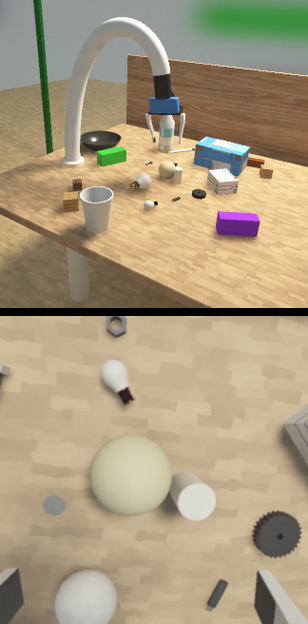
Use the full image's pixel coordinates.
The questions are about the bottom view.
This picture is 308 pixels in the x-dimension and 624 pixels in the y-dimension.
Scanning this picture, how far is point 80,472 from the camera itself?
0.25 m

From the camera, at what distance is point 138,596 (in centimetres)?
27.6

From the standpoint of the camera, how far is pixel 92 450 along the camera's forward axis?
24.8cm

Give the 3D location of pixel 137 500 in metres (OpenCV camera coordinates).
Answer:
(-0.012, 0.023, 0.193)

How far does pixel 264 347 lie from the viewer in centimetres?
24.6

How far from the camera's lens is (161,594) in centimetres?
27.7

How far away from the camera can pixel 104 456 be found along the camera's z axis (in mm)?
196

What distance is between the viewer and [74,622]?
0.21m

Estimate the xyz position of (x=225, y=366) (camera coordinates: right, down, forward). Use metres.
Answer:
(0.065, -0.093, 0.246)

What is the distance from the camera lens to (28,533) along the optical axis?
0.26m

